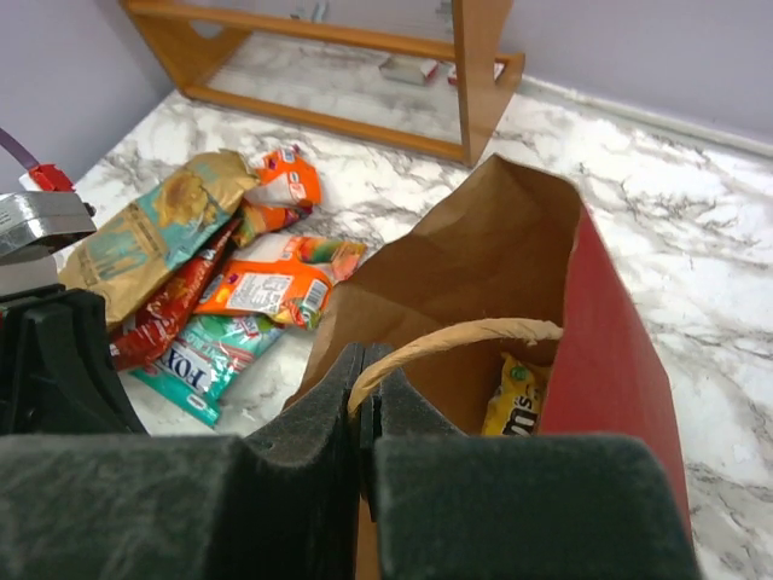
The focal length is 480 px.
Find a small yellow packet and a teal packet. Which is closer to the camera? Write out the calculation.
Small yellow packet: at (513, 410), depth ≈ 40.2 cm
Teal packet: at (215, 347), depth ≈ 49.3 cm
Comparison: 40.2 < 49.3
Answer: small yellow packet
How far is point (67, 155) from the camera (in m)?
0.723
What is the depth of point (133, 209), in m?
0.606
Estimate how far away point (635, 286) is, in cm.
47.7
